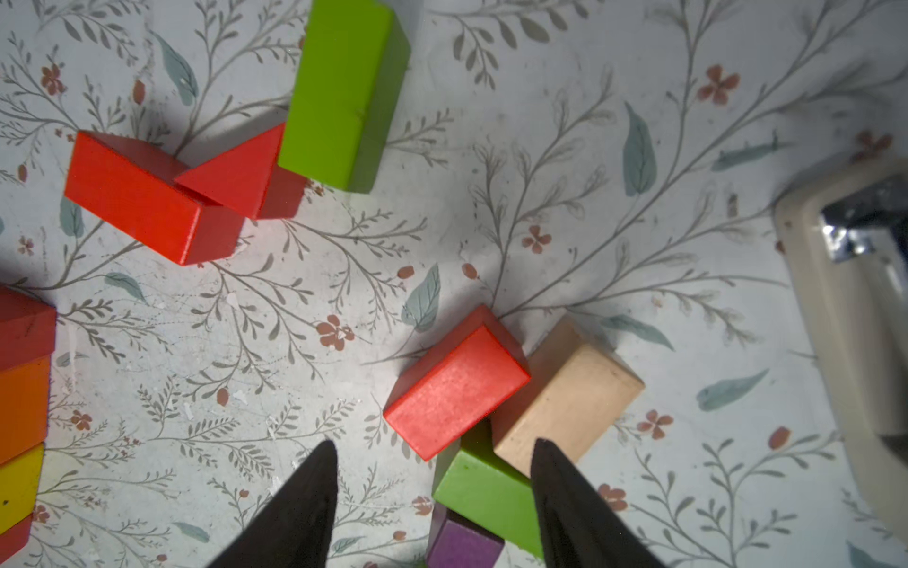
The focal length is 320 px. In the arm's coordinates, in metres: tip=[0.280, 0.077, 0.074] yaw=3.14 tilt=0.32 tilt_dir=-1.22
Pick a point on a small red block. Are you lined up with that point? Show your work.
Small red block: at (241, 178)
Going straight down, the gripper lands at: (452, 393)
Gap right in the image ≈ -0.087 m
Gap up in the image ≈ 0.082 m
Image right, in the arm's axes = (cos(yaw), sin(yaw)) = (cos(3.14), sin(3.14)) = (-1.000, 0.002)
Image up, in the arm's axes = (-sin(yaw), cos(yaw)) = (-0.002, -1.000)
Move = gap right · image right + gap up · image up = -0.087 · (-1.000, 0.002) + 0.082 · (-0.002, -1.000) = (0.087, -0.082) m
Goal = tip + move = (0.280, 0.077) + (0.087, -0.082) = (0.367, -0.005) m
Length of the move = √(0.087² + (-0.082)²) = 0.120 m
Lined up (within 0.02 m)? 0.120 ≥ 0.02, so no
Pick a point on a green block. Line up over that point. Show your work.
Green block: at (357, 46)
Going straight down, the gripper lands at: (452, 393)
Gap right in the image ≈ -0.035 m
Gap up in the image ≈ 0.123 m
Image right, in the arm's axes = (cos(yaw), sin(yaw)) = (cos(3.14), sin(3.14)) = (-1.000, 0.002)
Image up, in the arm's axes = (-sin(yaw), cos(yaw)) = (-0.002, -1.000)
Move = gap right · image right + gap up · image up = -0.035 · (-1.000, 0.002) + 0.123 · (-0.002, -1.000) = (0.035, -0.123) m
Goal = tip + move = (0.280, 0.077) + (0.035, -0.123) = (0.315, -0.046) m
Length of the move = √(0.035² + (-0.123)²) = 0.128 m
Lined up before moving (within 0.02 m)? 0.128 ≥ 0.02, so no
